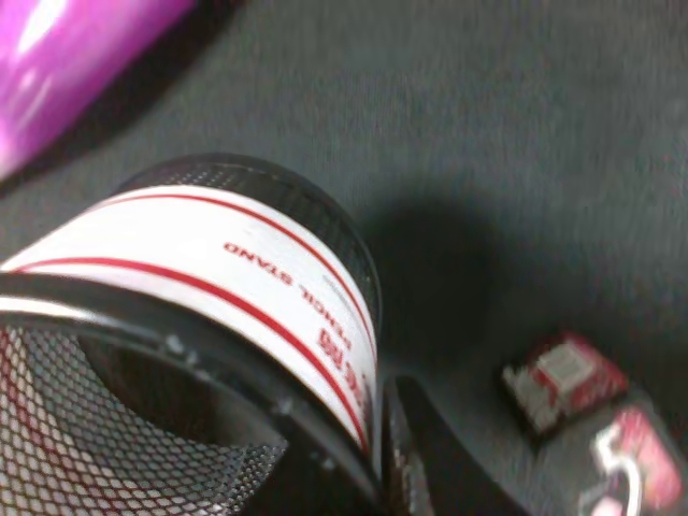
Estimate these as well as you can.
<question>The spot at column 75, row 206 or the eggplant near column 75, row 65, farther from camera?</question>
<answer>spot at column 75, row 206</answer>
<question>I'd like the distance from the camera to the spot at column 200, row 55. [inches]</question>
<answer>11</answer>
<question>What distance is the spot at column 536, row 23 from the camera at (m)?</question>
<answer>0.28</answer>
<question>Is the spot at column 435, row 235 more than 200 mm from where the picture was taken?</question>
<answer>Yes.</answer>
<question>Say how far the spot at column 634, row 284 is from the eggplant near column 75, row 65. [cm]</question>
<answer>25</answer>
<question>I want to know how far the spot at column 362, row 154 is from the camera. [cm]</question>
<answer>28</answer>
